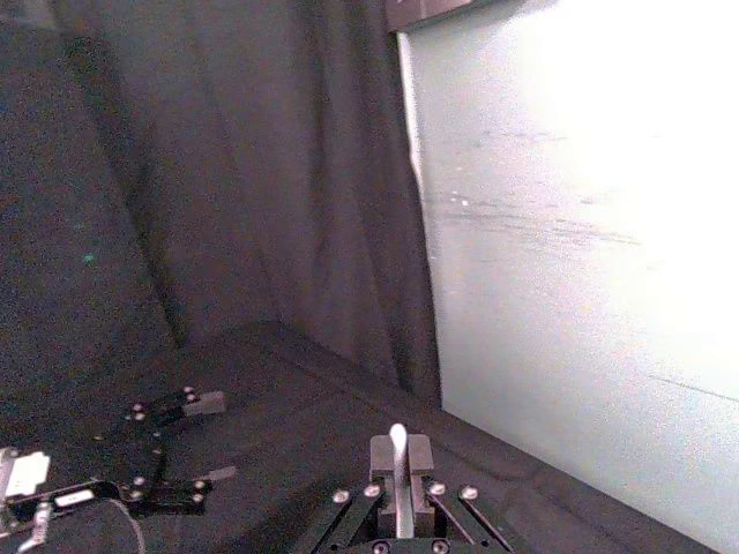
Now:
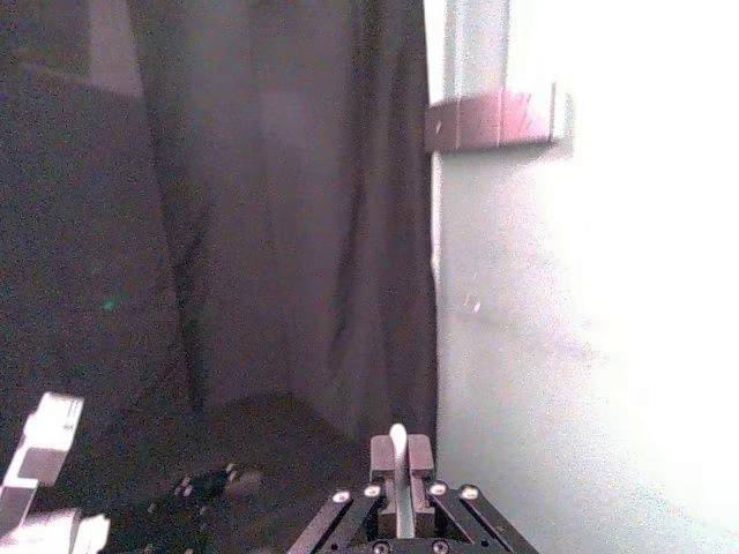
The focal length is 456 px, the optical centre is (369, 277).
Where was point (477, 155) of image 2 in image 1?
[448, 24]
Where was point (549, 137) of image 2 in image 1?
out of view
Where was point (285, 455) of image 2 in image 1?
[272, 379]
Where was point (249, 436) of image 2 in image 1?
[235, 366]
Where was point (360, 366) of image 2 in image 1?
[349, 283]
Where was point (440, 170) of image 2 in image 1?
[409, 51]
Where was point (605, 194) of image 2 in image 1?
[598, 41]
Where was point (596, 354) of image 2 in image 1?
[598, 234]
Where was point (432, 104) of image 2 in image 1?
out of view
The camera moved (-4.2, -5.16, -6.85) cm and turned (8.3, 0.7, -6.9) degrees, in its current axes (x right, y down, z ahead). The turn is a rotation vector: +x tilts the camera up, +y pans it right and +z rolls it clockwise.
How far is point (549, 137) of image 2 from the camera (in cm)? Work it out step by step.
Match in image 1: out of view, so can't triangulate
Depth ≈ 68.9 cm
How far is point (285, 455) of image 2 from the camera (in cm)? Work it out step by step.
Match in image 1: (272, 379)
Lens distortion: small
Corrected for the turn = (272, 379) rotated by (-8.3, -0.7, 6.9) degrees = (246, 438)
Shift in x = 246 - 285 = -39 px
Pixels from centre = 246 - 369 = -123 px
Depth = (focal length × move right - pixels from centre × move ahead) / shift = (456 × (-4.2) - (-123) × (-6.85)) / (-39) = (-1915.2 - 842.55) / (-39) = -2757.75 / (-39) = 70.7 cm
